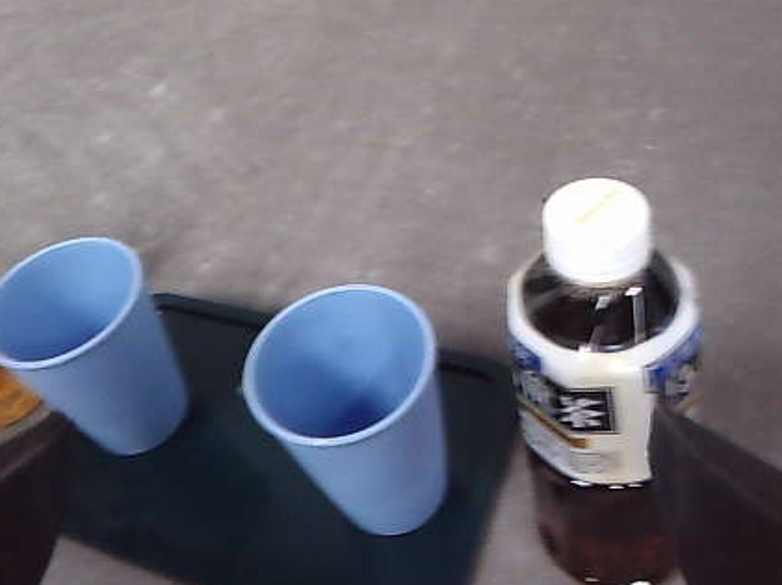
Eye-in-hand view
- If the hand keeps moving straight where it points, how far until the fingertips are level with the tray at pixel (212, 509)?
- About 25.0 cm.
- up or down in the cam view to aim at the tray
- Down.
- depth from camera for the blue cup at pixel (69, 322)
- About 45.8 cm.
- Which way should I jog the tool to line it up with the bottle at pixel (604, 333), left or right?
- Right.
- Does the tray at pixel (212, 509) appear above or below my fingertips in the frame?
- Below.
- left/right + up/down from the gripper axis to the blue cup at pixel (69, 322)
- Left by 16.0 cm; down by 13.7 cm.
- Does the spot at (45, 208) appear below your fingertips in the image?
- No.
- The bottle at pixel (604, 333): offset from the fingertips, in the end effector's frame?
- Right by 7.4 cm; down by 4.9 cm; forward by 12.6 cm.
